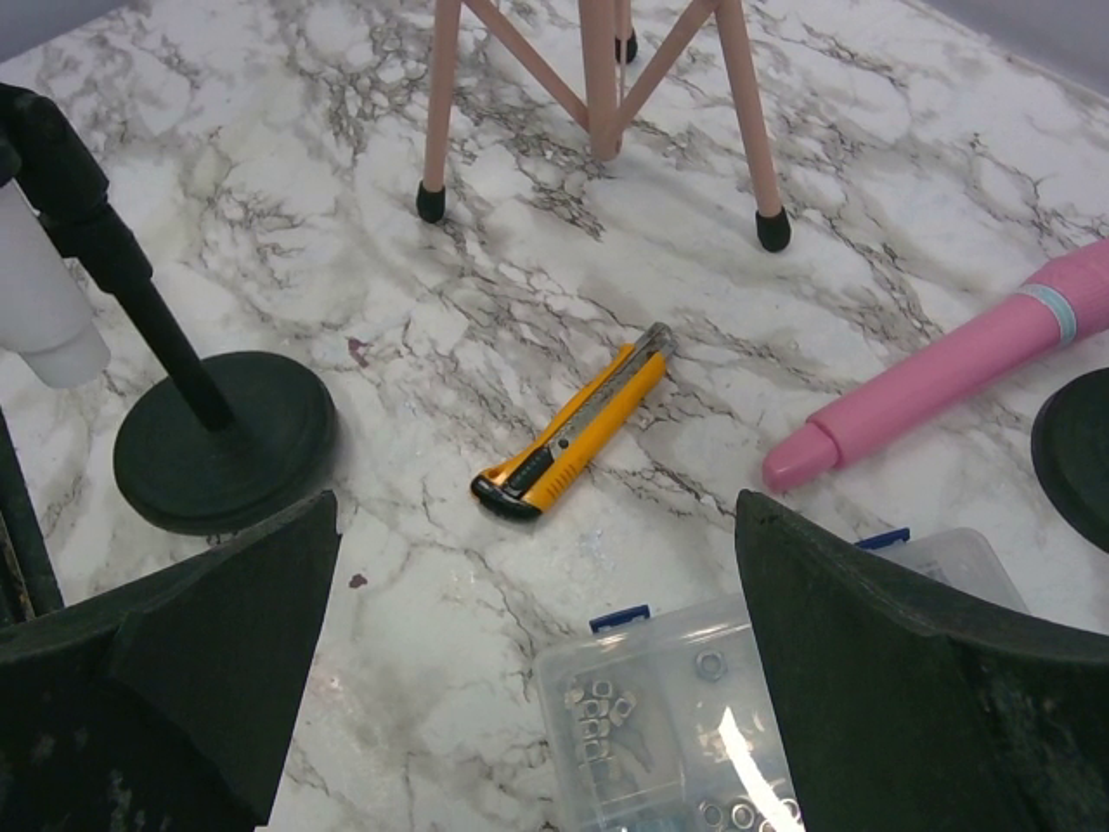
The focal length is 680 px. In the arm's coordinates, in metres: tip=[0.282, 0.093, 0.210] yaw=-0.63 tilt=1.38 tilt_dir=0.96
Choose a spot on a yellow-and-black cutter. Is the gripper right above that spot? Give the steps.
Yellow-and-black cutter: at (517, 489)
Where the gripper would land: (581, 649)
Error right in the image: about -0.033 m
Error up in the image: about 0.085 m
Image right, in the arm's axes = (cos(yaw), sin(yaw)) = (cos(-0.63), sin(-0.63)) = (0.808, -0.589)
Image up, in the arm's axes = (-sin(yaw), cos(yaw)) = (0.589, 0.808)
Move = error right * image right + error up * image up = -0.033 * (0.808, -0.589) + 0.085 * (0.589, 0.808) = (0.023, 0.088) m
Goal = tip + move = (0.282, 0.093) + (0.023, 0.088) = (0.305, 0.181) m
Distance to move = sqrt(0.023^2 + 0.088^2) = 0.091 m
Lined up (within 0.02 m)? 0.091 >= 0.02, so no
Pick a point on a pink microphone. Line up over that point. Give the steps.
Pink microphone: at (1061, 307)
Where the gripper would land: (581, 649)
Error right in the image: about 0.246 m
Error up in the image: about 0.160 m
Image right, in the arm's axes = (cos(yaw), sin(yaw)) = (cos(-0.63), sin(-0.63)) = (0.808, -0.589)
Image up, in the arm's axes = (-sin(yaw), cos(yaw)) = (0.589, 0.808)
Move = error right * image right + error up * image up = 0.246 * (0.808, -0.589) + 0.160 * (0.589, 0.808) = (0.293, -0.016) m
Goal = tip + move = (0.282, 0.093) + (0.293, -0.016) = (0.575, 0.077) m
Distance to move = sqrt(0.293^2 + (-0.016)^2) = 0.293 m
Lined up before the move (within 0.02 m)? 0.293 >= 0.02, so no
